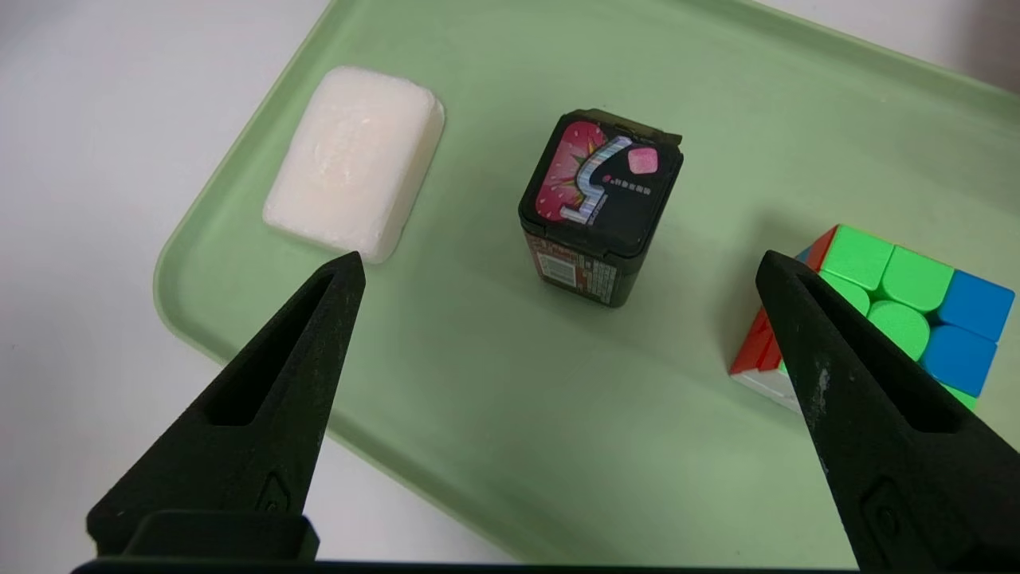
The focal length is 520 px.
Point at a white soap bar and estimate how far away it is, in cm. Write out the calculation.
Location: (355, 163)
Edges: (322, 245), (392, 75)
Apparent size = sqrt((392 - 322)^2 + (245 - 75)^2) = 184 px
Real size: about 8.5 cm
Distance from the camera = focal length * real size / apparent size = 520 * 8.5 / 184 = 24.0 cm
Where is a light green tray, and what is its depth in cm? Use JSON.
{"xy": [494, 414], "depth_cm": 22.7}
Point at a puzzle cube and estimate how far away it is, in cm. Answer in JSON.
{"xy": [892, 319], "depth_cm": 16.1}
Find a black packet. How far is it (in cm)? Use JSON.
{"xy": [599, 200], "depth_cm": 15.8}
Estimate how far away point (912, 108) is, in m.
0.234
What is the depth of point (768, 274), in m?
0.114
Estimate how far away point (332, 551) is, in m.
0.223
